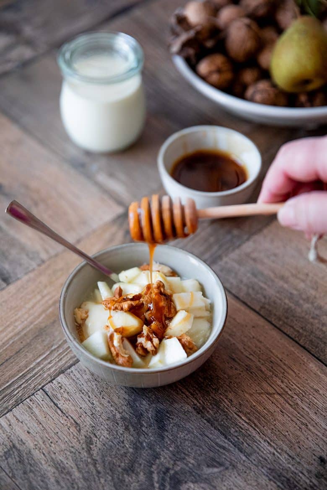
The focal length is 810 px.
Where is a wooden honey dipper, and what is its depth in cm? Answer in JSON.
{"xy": [181, 216], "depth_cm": 54.3}
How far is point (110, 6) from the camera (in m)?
0.925
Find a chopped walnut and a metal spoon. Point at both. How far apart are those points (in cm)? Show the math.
Chopped walnut: at (123, 302), depth ~ 56.4 cm
Metal spoon: at (55, 236), depth ~ 58.0 cm
Offset across the image ~ 6.8 cm
Depth offset = 58.0 - 56.4 = 1.6 cm
Distance = sqrt(offset across the image**2 + depth offset**2) = sqrt(6.8**2 + 1.6**2) = 7.0 cm
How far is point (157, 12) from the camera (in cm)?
90.9
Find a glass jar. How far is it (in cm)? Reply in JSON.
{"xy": [102, 90], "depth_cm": 72.9}
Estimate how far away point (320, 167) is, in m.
0.607
